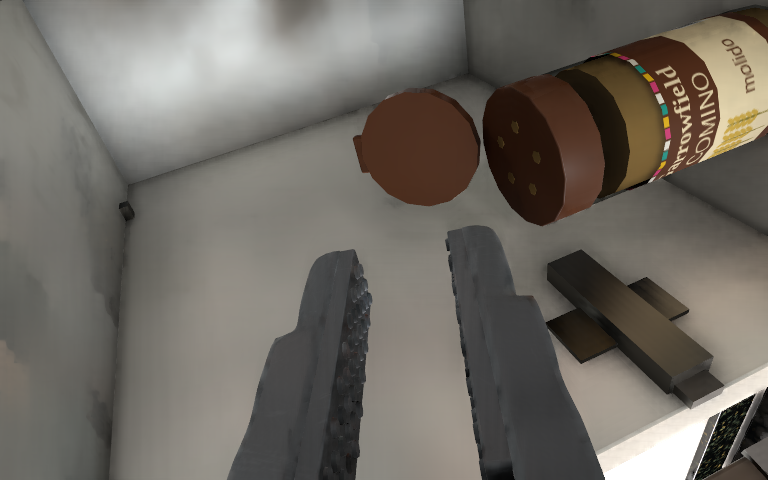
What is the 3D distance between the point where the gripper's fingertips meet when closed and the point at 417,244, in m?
0.106

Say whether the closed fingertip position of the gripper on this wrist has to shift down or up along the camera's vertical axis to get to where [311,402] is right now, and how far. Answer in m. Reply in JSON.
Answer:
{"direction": "down", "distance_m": 0.028}

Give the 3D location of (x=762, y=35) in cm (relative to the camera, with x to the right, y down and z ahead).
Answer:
(12.0, -6.5, 16.1)

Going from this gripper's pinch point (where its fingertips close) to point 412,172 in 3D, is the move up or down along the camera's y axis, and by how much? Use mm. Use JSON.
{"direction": "up", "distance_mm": 24}

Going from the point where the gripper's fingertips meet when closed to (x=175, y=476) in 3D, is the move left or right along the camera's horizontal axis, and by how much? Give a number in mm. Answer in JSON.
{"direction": "left", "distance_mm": 75}

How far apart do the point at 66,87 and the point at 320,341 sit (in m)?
0.285

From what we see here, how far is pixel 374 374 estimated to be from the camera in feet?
0.608

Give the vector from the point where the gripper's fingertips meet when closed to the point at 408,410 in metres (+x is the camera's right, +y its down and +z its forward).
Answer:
(0.002, 0.061, 0.037)

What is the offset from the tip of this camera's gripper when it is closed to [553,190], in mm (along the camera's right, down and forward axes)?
(46, -12, 19)

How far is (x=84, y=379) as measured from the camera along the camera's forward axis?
179 millimetres

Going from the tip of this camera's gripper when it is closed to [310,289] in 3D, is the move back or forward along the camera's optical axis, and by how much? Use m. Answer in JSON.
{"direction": "back", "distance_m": 0.030}

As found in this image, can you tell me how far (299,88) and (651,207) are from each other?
23.7cm

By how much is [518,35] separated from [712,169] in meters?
0.149

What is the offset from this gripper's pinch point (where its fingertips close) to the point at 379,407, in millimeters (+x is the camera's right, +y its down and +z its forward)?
(-8, 61, 39)

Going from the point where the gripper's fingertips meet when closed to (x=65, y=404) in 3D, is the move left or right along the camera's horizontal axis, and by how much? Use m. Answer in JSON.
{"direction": "left", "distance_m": 0.107}

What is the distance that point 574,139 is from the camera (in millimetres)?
144

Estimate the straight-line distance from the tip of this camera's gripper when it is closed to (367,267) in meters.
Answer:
0.101

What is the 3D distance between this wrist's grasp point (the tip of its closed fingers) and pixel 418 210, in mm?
128

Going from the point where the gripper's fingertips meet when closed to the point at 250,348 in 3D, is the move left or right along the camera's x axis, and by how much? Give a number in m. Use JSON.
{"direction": "left", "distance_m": 0.061}

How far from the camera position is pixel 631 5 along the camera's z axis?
0.227 m
